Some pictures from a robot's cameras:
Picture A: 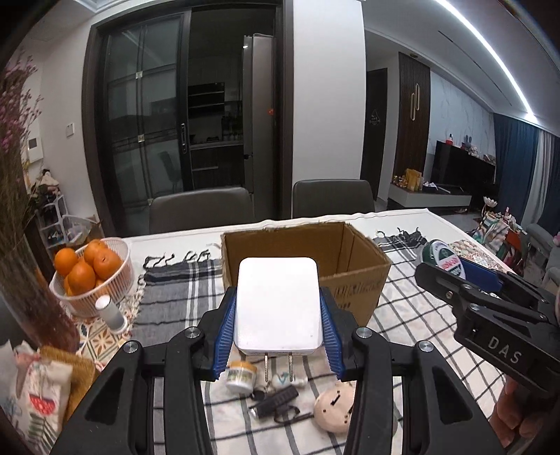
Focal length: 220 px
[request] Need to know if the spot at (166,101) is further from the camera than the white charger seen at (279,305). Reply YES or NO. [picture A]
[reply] YES
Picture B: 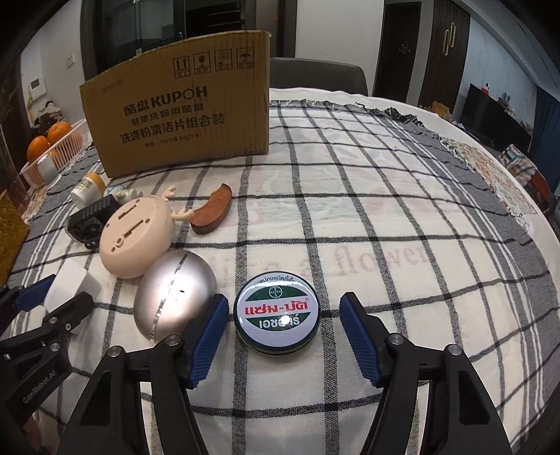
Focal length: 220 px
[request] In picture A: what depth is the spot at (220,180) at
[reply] approximately 3.28 m
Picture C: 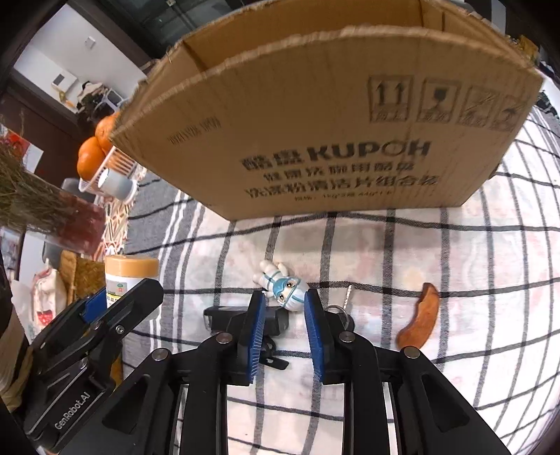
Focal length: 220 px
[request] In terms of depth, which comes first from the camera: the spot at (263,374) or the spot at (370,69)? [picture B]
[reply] the spot at (263,374)
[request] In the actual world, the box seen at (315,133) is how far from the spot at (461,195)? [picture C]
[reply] approximately 0.13 m
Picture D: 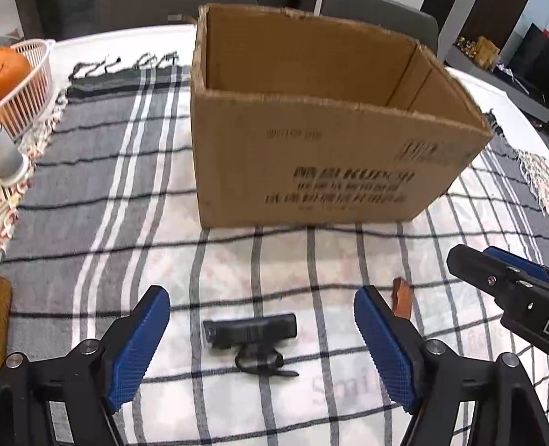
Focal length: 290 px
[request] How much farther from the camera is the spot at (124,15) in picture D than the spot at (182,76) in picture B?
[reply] 0.28 m
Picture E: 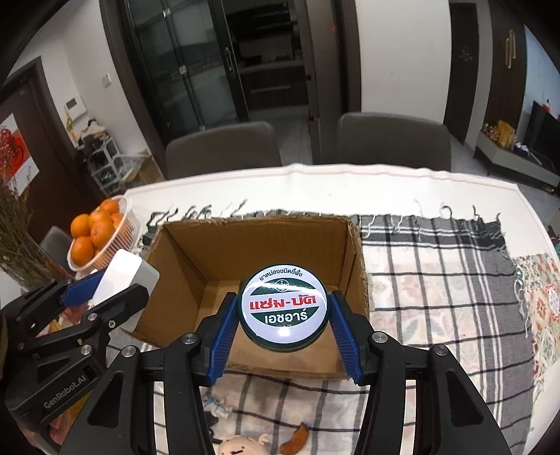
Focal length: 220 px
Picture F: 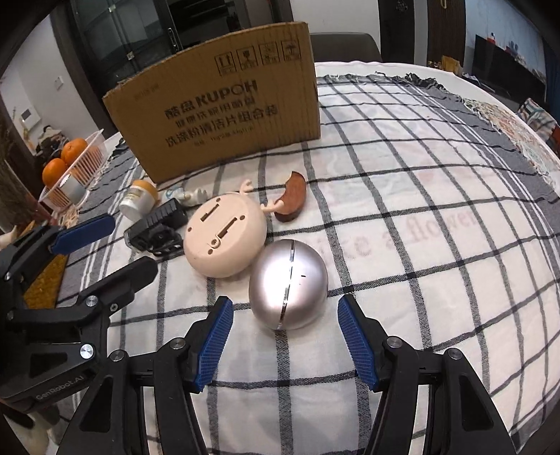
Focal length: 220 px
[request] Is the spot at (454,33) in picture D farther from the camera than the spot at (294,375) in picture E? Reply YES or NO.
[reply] YES
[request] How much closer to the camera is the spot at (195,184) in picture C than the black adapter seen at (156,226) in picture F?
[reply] 0.05 m
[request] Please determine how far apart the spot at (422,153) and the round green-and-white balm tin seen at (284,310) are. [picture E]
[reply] approximately 0.63 m
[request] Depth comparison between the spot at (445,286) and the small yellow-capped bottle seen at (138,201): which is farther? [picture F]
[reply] the small yellow-capped bottle seen at (138,201)
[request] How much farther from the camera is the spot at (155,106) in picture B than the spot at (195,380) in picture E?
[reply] 0.10 m
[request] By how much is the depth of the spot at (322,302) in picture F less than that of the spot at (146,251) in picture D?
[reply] 0.11 m
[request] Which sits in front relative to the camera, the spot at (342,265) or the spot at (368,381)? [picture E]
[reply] the spot at (368,381)
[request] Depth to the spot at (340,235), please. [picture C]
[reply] approximately 0.18 m
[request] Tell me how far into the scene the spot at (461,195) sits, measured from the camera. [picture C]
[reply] approximately 0.12 m
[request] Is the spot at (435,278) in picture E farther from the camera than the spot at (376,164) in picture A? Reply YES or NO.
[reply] NO
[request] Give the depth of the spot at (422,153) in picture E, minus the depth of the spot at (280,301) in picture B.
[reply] 0.38 m
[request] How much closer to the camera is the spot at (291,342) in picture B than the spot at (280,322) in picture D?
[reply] 0.11 m
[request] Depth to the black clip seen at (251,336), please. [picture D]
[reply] approximately 0.20 m
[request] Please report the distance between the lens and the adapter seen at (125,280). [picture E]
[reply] approximately 0.12 m
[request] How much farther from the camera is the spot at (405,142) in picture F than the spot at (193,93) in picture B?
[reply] 0.07 m
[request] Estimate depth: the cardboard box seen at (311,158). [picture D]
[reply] approximately 0.18 m
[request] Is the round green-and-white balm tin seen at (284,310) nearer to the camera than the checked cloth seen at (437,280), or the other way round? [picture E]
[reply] the round green-and-white balm tin
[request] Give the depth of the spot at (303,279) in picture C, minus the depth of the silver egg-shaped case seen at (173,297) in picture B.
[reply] 0.08 m
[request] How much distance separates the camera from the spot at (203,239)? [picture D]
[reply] approximately 0.25 m
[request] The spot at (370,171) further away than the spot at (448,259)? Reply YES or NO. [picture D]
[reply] YES
